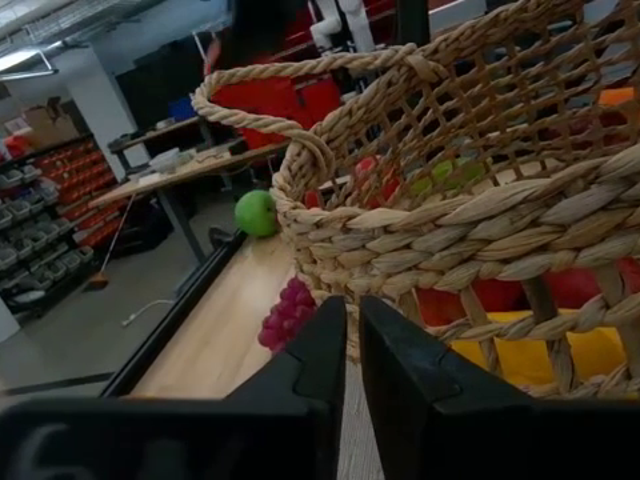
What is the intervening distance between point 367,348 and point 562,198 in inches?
2.50

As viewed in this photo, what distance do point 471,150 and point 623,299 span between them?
255 millimetres

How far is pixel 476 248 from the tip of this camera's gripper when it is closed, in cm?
4.0

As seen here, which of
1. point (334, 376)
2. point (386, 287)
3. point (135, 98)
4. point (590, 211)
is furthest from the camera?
point (135, 98)

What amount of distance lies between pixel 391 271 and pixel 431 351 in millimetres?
68

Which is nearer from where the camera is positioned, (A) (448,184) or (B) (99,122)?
(A) (448,184)

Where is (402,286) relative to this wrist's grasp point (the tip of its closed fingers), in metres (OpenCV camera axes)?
(0.016, -0.005, 0.031)

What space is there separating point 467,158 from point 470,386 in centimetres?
31.9

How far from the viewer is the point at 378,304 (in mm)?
98

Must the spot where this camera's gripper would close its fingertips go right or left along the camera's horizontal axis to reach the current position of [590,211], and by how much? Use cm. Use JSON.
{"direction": "right", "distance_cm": 5.7}

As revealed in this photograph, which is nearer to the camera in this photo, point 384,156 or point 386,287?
point 386,287

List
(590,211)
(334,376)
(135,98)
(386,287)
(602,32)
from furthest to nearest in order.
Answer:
(135,98) > (602,32) > (386,287) > (590,211) > (334,376)

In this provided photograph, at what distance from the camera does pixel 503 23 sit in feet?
0.991

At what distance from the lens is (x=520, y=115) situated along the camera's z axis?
0.334 metres

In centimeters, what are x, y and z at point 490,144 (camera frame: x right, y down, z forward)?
(13.6, -7.6, 34.5)

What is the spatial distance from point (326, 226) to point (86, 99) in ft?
18.000

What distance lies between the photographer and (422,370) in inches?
2.68

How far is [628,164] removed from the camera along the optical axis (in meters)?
0.101

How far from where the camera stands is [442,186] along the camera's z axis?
35.1 centimetres

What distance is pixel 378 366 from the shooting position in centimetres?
8.7

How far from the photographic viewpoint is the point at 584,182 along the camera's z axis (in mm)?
106

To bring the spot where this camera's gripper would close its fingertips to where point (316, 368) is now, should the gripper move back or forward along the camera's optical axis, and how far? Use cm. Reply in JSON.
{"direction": "back", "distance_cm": 4.2}

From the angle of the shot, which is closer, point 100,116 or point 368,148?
point 368,148

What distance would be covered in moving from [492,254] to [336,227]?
0.170 feet

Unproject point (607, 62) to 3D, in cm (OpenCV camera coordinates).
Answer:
(19.7, -12.2, 29.4)

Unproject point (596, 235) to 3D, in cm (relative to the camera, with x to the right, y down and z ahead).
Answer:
(7.0, -0.1, 10.9)

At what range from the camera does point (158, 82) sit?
15.065 feet
